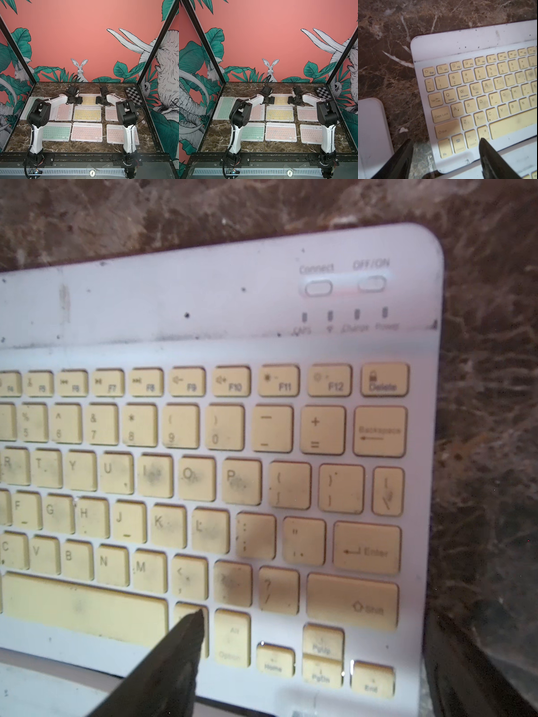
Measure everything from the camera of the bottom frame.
With 5 in more along my pointing direction, would I still be short of the yellow keyboard at (x=164, y=318)?
(A) No
(B) Yes
(A) No
The yellow keyboard at (x=164, y=318) — how much sideways and how much up or down to line up?
(A) left by 2.1 in, up by 3.2 in
(B) right by 2.1 in, up by 3.2 in
(C) left by 2.1 in, down by 3.2 in
(D) right by 2.1 in, down by 3.2 in
(A) left by 2.1 in, up by 3.2 in
